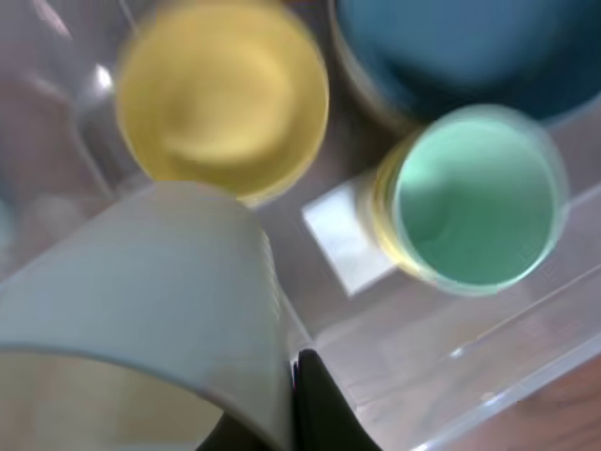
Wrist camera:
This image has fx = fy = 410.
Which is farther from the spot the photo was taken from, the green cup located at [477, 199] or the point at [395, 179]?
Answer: The green cup located at [477, 199] sits farther back.
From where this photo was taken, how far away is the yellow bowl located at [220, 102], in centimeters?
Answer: The depth is 27.3 centimeters.
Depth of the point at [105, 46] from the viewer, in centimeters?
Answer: The camera is 29.2 centimeters from the point at [105, 46].
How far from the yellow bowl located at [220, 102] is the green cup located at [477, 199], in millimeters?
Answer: About 175 millimeters, straight-line.
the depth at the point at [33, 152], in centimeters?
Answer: It's 28.9 centimeters away.
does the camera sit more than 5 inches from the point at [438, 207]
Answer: yep
